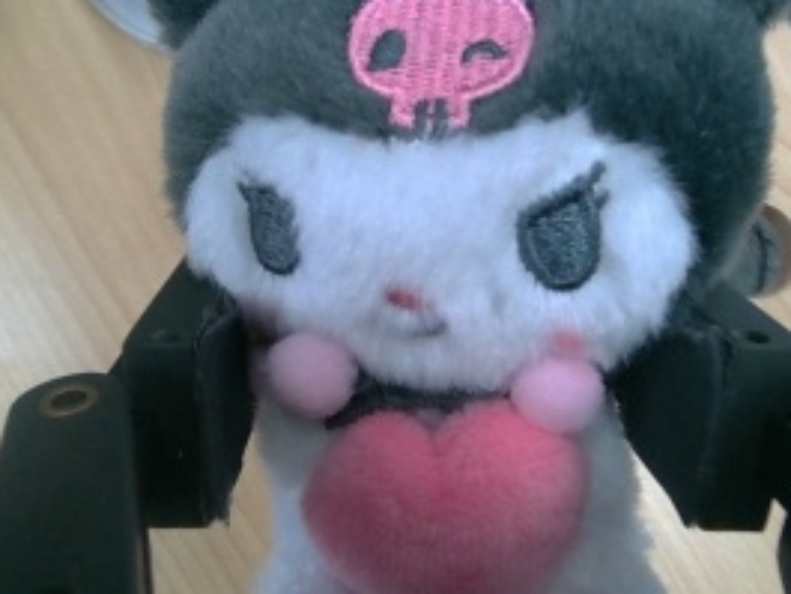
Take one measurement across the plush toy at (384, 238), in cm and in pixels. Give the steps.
Real size ≈ 6.5 cm
Endpoints: (189, 238), (738, 238)
Size in the image = 738 − 189 = 549 px
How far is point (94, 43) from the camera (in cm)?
33.2
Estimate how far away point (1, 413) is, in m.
0.316
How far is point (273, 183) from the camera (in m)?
0.074
